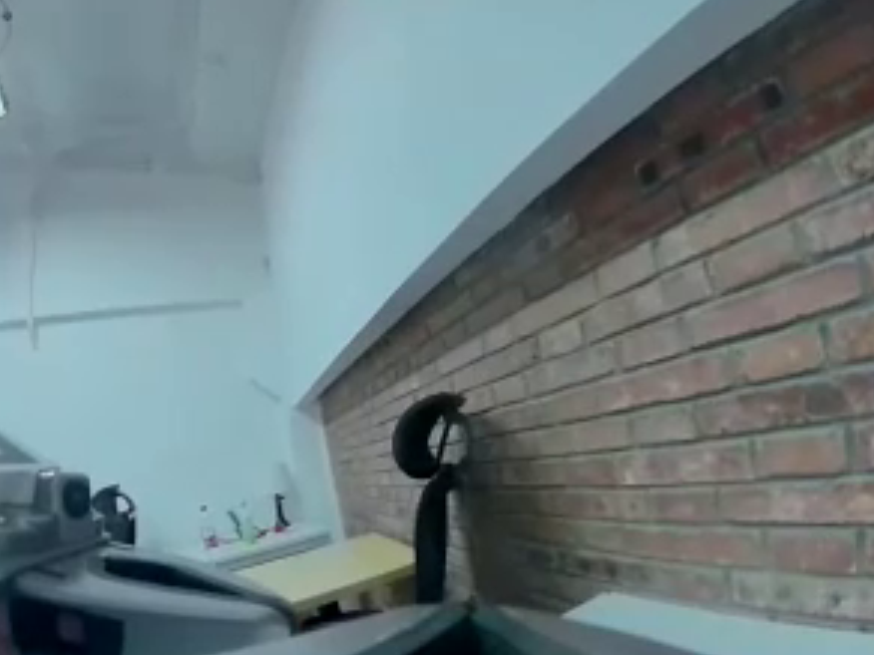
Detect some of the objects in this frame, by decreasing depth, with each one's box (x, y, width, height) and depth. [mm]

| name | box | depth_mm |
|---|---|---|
| black headphones | [90, 485, 48, 59] | 1620 |
| yellow wooden table | [236, 535, 180, 81] | 1236 |

